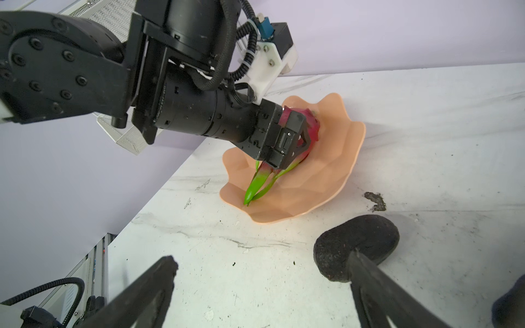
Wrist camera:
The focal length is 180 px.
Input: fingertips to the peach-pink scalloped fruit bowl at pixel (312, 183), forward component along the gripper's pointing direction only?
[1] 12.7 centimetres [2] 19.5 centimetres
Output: 2
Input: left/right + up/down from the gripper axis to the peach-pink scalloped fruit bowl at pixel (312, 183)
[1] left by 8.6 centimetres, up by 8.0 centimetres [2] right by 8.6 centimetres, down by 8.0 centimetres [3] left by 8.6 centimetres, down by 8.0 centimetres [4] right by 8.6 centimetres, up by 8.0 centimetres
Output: 2
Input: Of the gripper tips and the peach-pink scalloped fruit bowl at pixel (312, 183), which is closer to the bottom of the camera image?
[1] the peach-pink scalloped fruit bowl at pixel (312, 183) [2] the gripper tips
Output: 2
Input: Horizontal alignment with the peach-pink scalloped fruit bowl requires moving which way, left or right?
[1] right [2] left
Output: 1
